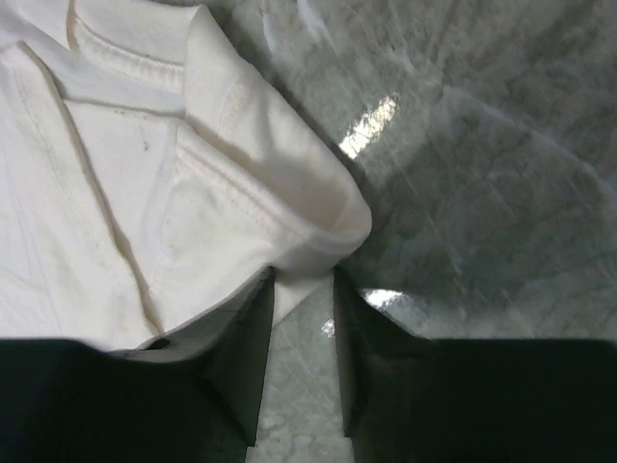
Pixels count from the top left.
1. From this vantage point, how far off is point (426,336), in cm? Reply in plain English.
14.4 centimetres or so.
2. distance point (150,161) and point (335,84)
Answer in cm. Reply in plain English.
Close to 9.5 centimetres.
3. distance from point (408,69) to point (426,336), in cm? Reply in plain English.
Around 9.5 centimetres.
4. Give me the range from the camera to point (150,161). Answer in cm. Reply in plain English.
16.8 centimetres from the camera.
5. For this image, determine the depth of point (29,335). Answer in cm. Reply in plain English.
Close to 34.6 centimetres.
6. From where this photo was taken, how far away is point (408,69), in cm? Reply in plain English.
Depth: 10.8 centimetres.
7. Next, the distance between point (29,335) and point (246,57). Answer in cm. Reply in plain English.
Around 35.9 centimetres.
